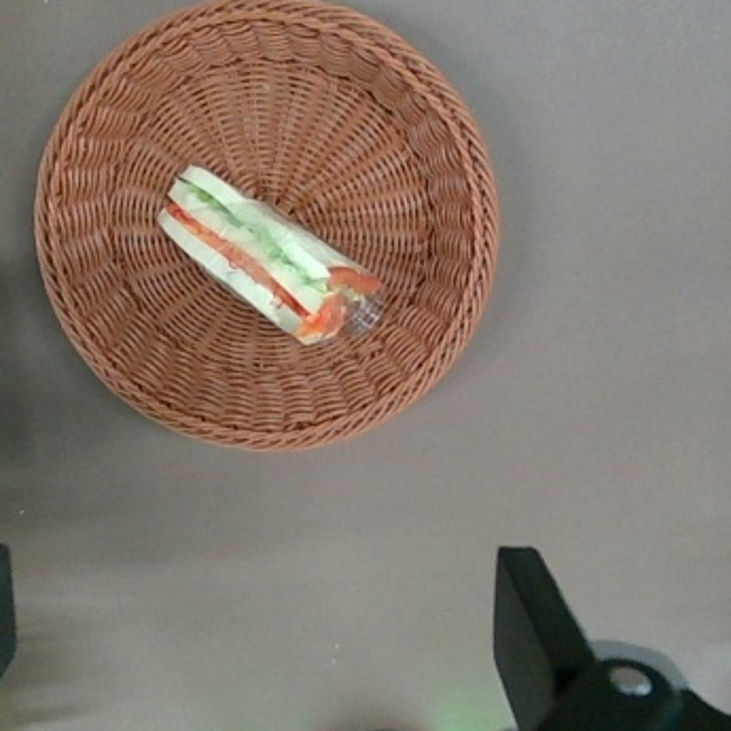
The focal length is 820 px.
What is the real-world size of the triangular white-bread sandwich at its longest? (in metres) Answer: 0.163 meters
Does the triangular white-bread sandwich measure less than 0.1 meters from side to side? True or false? Answer: true
How far is it from the round reddish-brown wicker basket at x=104, y=157 over to the triangular white-bread sandwich at x=270, y=251? (in metres) Answer: 0.143 meters
For this image, determine the depth of the triangular white-bread sandwich. (in metres) Answer: 0.477 meters
